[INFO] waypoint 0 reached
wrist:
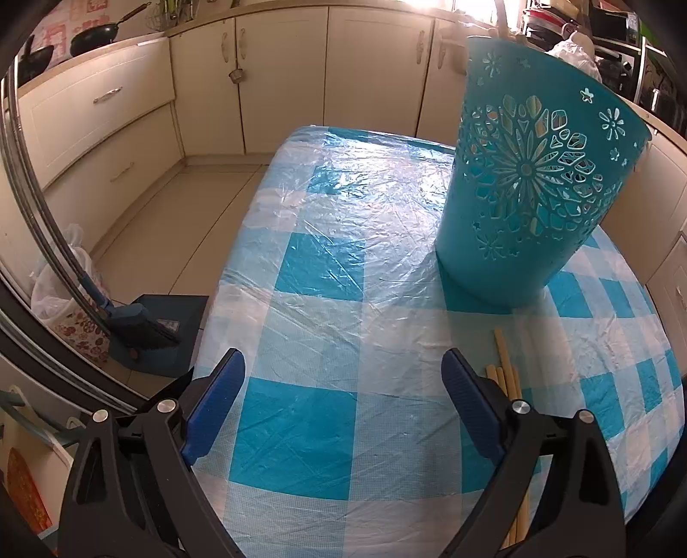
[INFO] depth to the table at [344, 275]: 0.17 m
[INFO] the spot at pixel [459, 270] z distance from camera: 0.17 m
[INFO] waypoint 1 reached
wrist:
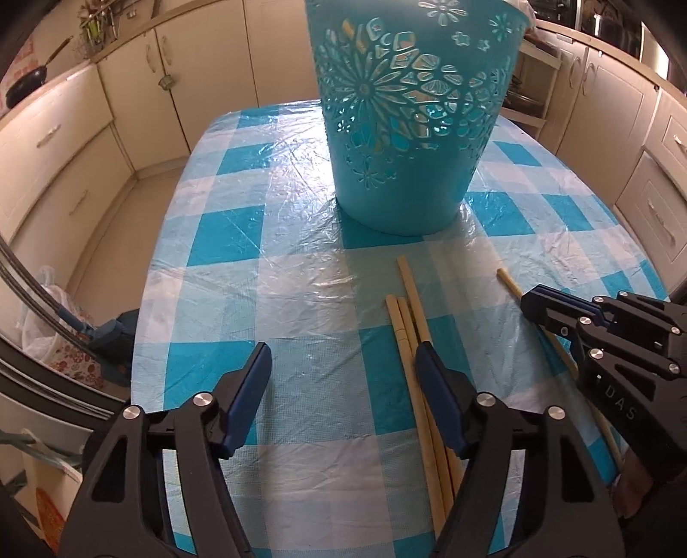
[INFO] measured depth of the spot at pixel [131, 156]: 0.89 m
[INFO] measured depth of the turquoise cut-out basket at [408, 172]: 0.13 m
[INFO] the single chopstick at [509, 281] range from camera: 0.15 m
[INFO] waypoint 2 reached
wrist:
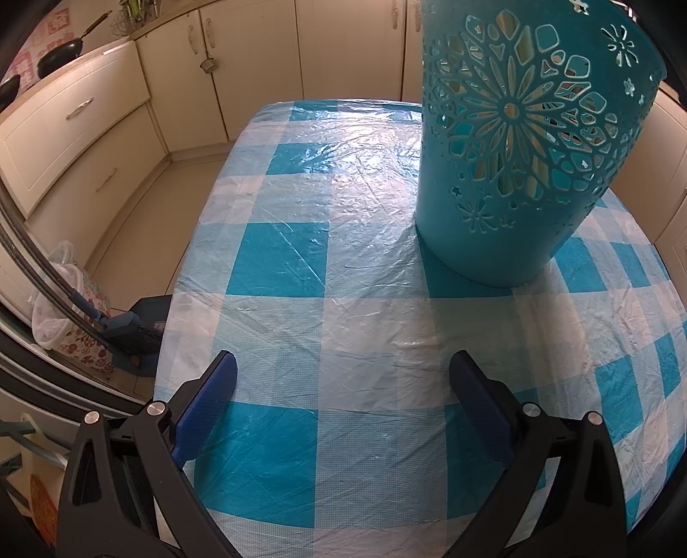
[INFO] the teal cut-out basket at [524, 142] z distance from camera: 0.07 m
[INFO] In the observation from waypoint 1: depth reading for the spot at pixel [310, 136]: 0.26 m
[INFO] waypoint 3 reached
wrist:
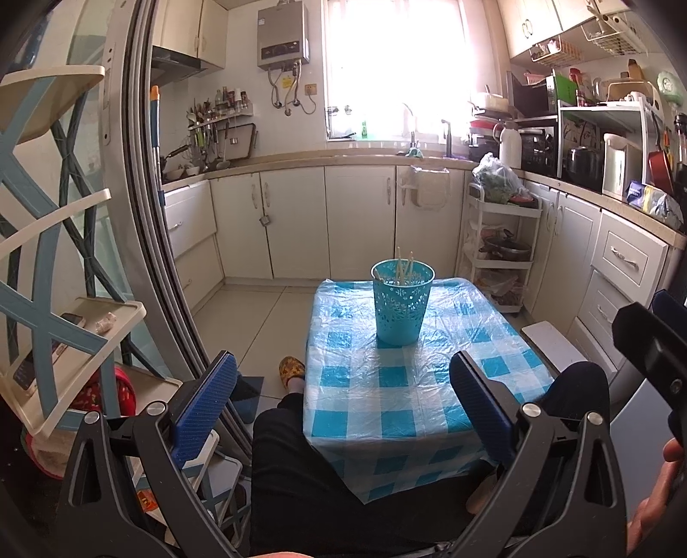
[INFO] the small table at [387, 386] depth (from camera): 0.46 m
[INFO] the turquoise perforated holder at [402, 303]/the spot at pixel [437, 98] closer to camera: the turquoise perforated holder at [402, 303]
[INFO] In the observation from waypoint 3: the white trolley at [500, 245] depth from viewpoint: 1.14 m
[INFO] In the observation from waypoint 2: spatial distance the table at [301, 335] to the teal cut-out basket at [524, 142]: 0.13 m
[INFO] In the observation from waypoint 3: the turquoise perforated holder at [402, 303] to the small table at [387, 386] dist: 0.16 m
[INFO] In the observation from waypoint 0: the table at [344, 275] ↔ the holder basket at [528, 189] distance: 0.12 m
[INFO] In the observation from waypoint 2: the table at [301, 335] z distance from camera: 0.12 m
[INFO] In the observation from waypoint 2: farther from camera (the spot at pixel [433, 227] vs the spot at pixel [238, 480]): the spot at pixel [433, 227]
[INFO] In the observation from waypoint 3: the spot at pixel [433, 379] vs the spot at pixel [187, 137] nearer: the spot at pixel [433, 379]
